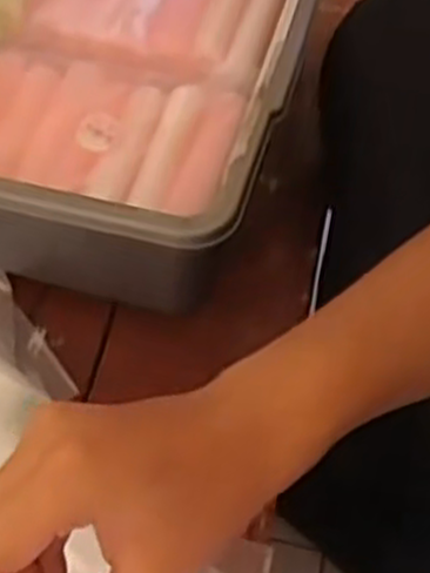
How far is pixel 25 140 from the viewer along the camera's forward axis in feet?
1.752

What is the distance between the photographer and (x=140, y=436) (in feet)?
1.086

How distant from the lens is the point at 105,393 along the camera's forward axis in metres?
0.565

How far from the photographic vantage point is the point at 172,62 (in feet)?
1.908

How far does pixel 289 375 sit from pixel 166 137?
0.229 m

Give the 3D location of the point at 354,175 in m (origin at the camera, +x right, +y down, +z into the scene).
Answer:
(0.090, -0.072, 0.625)

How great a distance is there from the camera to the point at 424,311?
389 mm

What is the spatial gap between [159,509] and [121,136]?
266 millimetres

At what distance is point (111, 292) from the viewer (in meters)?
0.581

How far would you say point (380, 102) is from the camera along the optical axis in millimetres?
588

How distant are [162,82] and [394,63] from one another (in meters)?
0.138

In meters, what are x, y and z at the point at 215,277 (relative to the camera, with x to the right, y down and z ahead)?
(0.000, -0.005, 0.582)

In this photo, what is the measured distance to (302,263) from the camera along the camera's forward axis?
61.2 cm

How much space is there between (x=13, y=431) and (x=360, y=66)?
0.296 metres

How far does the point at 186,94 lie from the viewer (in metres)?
0.565

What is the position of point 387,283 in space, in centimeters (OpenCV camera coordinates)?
(7.1, -0.1, 39.9)
